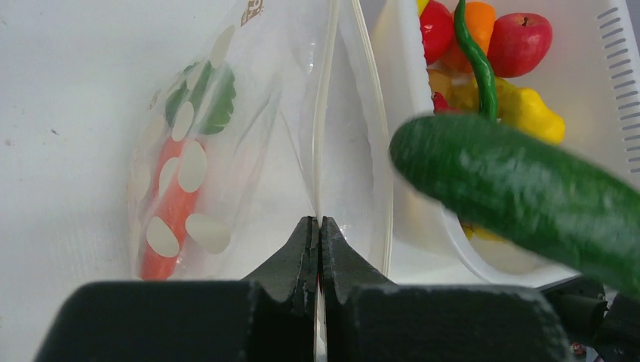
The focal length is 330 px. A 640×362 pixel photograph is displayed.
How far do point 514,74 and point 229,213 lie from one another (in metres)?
0.376

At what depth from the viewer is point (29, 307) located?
0.931 feet

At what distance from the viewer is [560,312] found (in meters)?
0.424

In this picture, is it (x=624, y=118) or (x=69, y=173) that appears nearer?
(x=69, y=173)

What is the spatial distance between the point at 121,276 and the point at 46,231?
7.4cm

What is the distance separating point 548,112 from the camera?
380 mm

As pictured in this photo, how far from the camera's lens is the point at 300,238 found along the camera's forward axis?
0.115 metres

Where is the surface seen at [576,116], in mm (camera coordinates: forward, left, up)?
(396, -308, 77)

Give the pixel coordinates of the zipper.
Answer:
(321,113)

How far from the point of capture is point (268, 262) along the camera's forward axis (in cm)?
9.4

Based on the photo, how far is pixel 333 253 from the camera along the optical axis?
100 millimetres

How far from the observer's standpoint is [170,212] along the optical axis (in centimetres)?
29.0

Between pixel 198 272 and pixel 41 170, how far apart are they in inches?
6.62

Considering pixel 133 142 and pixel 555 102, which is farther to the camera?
pixel 555 102

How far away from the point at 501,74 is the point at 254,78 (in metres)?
0.302

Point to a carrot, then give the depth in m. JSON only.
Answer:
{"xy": [175, 200], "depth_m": 0.290}

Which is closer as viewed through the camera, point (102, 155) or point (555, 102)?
point (102, 155)

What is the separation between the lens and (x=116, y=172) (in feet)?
1.044

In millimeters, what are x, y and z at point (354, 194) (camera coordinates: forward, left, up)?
(377, -36, -15)
